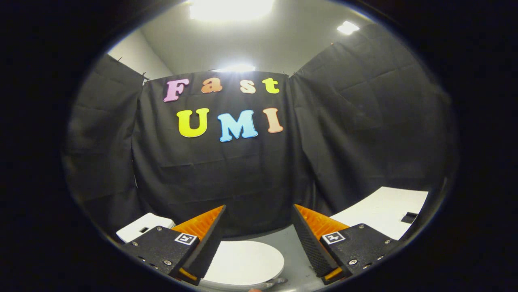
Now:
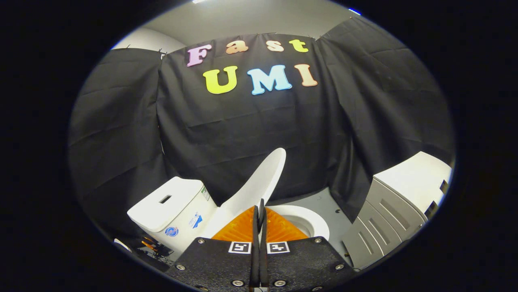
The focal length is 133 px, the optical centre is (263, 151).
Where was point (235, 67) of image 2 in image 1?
[207, 110]
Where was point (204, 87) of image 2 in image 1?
[176, 128]
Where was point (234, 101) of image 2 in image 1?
[203, 147]
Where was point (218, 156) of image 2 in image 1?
[187, 198]
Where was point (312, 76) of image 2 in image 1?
[278, 121]
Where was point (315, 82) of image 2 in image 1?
[281, 128]
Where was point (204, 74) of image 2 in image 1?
[178, 113]
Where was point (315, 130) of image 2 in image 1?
[279, 175]
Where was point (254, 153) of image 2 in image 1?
[220, 197]
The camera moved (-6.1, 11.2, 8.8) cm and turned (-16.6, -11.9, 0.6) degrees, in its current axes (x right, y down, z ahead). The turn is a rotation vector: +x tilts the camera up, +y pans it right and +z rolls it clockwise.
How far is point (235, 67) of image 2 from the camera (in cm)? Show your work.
Match in image 1: (207, 110)
Lens distortion: too large to triangulate
Depth ≈ 100.1 cm
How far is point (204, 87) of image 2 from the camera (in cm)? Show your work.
Match in image 1: (176, 128)
Lens distortion: too large to triangulate
Depth ≈ 98.6 cm
